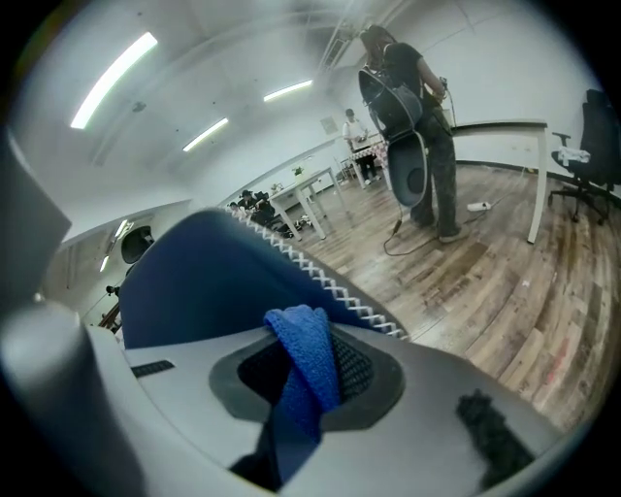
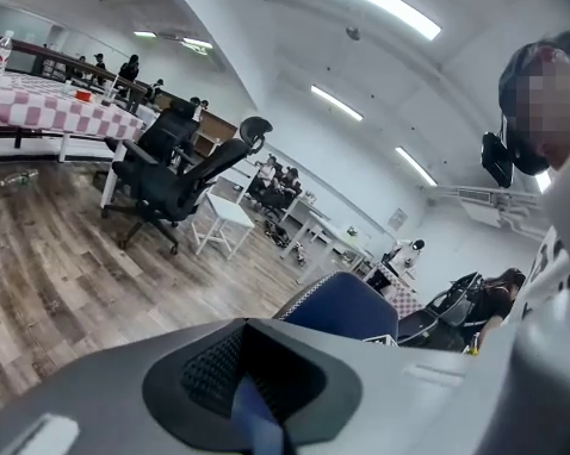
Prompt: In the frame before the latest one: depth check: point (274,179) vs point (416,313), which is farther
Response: point (274,179)

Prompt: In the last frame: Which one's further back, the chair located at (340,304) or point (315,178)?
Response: point (315,178)

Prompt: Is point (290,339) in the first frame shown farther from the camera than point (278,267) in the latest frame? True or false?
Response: false

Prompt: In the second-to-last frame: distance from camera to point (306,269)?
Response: around 11 cm

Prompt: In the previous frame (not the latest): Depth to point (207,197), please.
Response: around 393 cm

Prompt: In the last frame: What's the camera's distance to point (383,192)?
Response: around 503 cm

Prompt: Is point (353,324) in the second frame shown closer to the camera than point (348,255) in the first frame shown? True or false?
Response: true

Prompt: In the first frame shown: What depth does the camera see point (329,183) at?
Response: around 455 cm

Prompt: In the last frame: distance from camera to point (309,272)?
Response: around 218 cm

